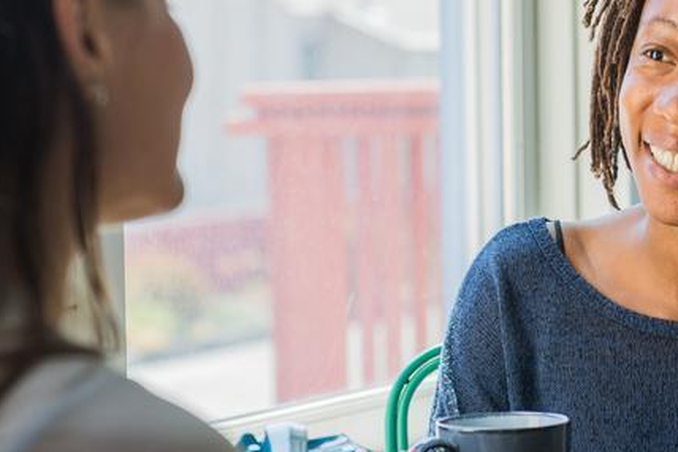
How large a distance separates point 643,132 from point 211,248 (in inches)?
29.0

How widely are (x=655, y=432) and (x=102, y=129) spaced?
0.90 metres

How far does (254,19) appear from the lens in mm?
2252

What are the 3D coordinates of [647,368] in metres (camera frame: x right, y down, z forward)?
(0.27, 0.12, 1.61)

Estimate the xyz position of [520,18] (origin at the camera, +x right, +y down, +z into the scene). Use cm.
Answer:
(23, -26, 235)

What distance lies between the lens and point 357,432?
2246 mm

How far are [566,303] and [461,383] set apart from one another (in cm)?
13

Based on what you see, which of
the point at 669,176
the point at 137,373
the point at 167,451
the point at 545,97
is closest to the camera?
the point at 167,451

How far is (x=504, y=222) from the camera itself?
2.36m

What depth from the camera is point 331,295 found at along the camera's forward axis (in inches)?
93.7

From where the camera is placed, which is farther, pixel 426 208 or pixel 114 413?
pixel 426 208

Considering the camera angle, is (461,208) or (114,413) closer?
(114,413)

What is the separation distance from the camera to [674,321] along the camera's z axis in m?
1.62

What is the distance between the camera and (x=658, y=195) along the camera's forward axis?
1.62 m

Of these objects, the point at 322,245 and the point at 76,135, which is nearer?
the point at 76,135

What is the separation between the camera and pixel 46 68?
30.3 inches

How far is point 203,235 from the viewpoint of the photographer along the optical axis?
2216 millimetres

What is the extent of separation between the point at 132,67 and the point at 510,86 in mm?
1554

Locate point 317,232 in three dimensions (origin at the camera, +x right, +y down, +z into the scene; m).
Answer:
(-0.03, 0.01, 2.44)

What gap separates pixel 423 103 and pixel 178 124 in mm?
1529

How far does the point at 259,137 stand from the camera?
233 cm

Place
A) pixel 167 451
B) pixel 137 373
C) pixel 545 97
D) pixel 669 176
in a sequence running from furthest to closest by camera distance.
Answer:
1. pixel 545 97
2. pixel 137 373
3. pixel 669 176
4. pixel 167 451

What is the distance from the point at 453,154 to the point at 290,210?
22 centimetres
